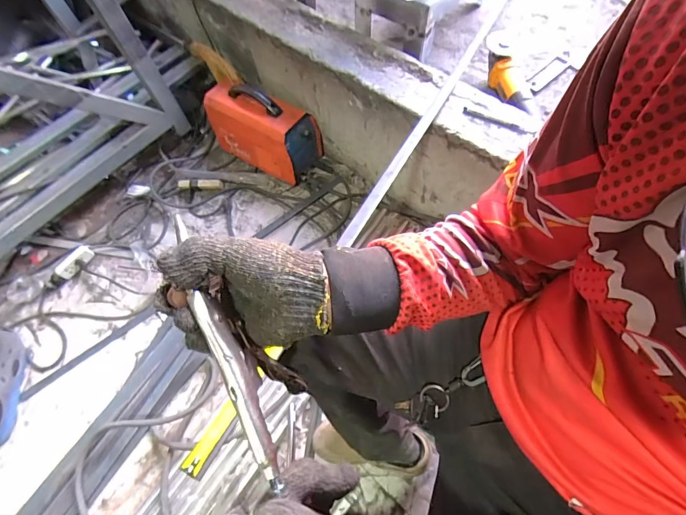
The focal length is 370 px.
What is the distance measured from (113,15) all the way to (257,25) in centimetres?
33.8

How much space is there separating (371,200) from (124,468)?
0.84 metres

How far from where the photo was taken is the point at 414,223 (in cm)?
106.6

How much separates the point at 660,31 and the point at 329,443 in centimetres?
83.1

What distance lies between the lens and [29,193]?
1011mm

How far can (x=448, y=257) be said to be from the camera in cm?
33.1

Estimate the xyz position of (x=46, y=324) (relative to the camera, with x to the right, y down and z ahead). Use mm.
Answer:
(-820, 185, 1029)

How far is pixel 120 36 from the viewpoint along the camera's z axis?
0.94 metres

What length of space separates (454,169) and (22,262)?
1.26m

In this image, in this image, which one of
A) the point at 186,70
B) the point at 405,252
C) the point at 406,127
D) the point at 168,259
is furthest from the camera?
the point at 186,70

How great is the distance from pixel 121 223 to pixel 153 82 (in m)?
0.43

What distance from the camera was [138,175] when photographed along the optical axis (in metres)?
1.26

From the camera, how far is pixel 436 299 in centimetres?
32.2

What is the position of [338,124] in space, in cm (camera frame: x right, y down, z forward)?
(-1.3, -36.8, 102.8)

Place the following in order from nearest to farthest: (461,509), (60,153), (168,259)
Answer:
(168,259)
(461,509)
(60,153)

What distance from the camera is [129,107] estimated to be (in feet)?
3.42

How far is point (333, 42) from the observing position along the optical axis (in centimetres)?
89.6

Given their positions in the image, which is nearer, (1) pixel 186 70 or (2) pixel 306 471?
(2) pixel 306 471

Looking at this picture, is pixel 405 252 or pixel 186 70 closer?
pixel 405 252

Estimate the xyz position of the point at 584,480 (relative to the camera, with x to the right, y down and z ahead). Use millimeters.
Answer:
(182, 168, 281)

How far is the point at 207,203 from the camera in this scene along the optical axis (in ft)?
3.84

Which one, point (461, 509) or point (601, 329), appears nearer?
point (601, 329)

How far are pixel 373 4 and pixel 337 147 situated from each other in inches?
14.53
